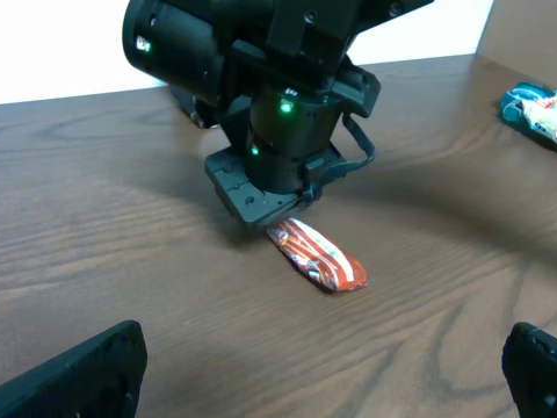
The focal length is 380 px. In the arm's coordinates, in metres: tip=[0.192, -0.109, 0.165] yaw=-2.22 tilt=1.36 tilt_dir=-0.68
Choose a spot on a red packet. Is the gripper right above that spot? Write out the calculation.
Red packet: at (331, 267)
Spot straight below the gripper: below the image
Gap right in the image ≈ 0.030 m
Gap up in the image ≈ 0.169 m
Image right, in the arm's axes = (cos(yaw), sin(yaw)) = (cos(-2.22), sin(-2.22)) = (-0.605, -0.797)
Image up, in the arm's axes = (-sin(yaw), cos(yaw)) = (0.797, -0.605)
Move = gap right × image right + gap up × image up = 0.030 × (-0.605, -0.797) + 0.169 × (0.797, -0.605) = (0.117, -0.126) m
New position = tip + move = (0.192, -0.109) + (0.117, -0.126) = (0.309, -0.235) m
Distance to move = √(0.117² + (-0.126)²) = 0.172 m
Lined up (within 0.02 m)? 0.172 ≥ 0.02, so no
